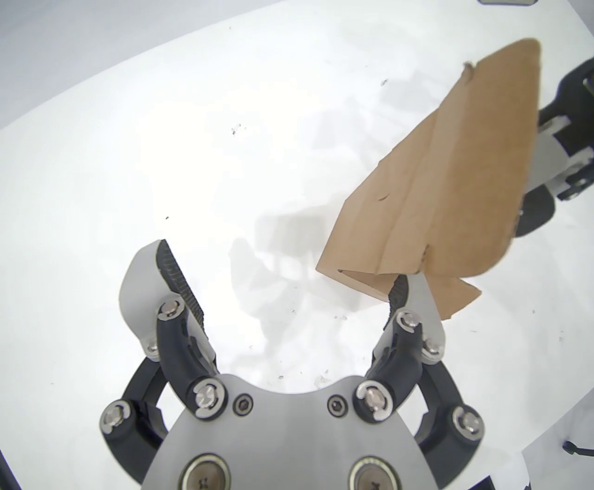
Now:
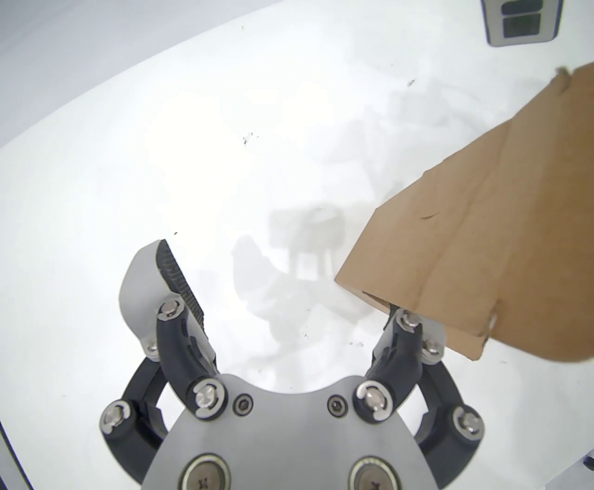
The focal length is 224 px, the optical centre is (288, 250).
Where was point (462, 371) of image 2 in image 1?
hidden
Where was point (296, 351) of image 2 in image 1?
[287, 346]
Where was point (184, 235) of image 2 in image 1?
[181, 237]
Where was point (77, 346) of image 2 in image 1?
[72, 346]
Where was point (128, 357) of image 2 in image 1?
[124, 355]
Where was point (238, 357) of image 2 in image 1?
[232, 353]
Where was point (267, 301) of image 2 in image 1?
[260, 299]
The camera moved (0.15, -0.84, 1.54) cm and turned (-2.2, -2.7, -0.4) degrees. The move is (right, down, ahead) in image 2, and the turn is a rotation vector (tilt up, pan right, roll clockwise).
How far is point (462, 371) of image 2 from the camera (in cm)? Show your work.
Same point in image 1: hidden, so can't triangulate
Depth by eye ≈ 19.7 cm
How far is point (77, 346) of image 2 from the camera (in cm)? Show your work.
Same point in image 1: (72, 346)
Lens distortion: too large to triangulate
Depth by eye ≈ 20.5 cm
